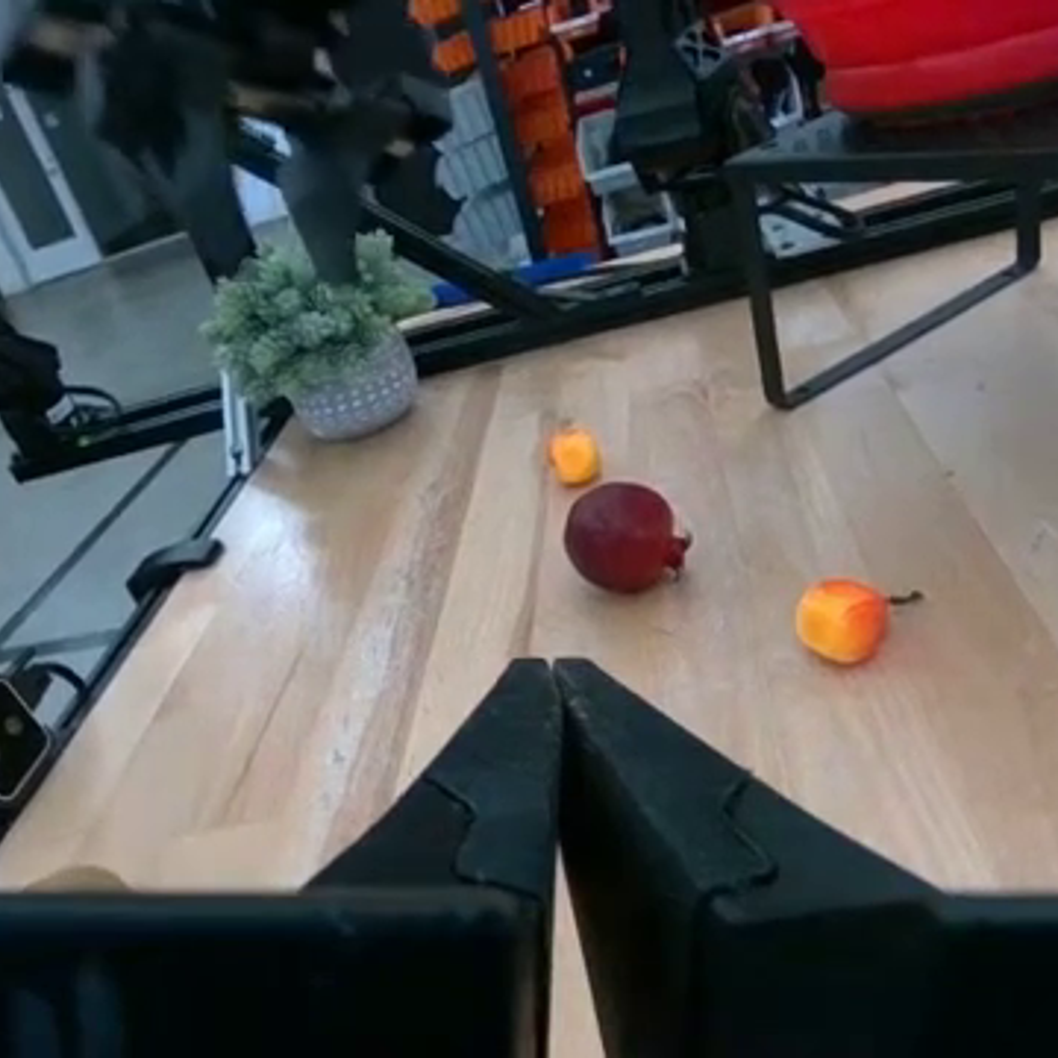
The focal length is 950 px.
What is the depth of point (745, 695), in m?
0.343
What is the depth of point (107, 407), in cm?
87.6
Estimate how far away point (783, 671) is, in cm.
34.7
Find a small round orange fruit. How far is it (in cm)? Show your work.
Position in the image: (844, 606)
Edge pixels: (843, 580), (843, 662)
Span in the image = 662 − 580 = 82 px
Real span ≈ 2.9 cm
Distance from the camera = focal length × real span ÷ span in the image = 950 × 2.9 ÷ 82 = 33.6 cm
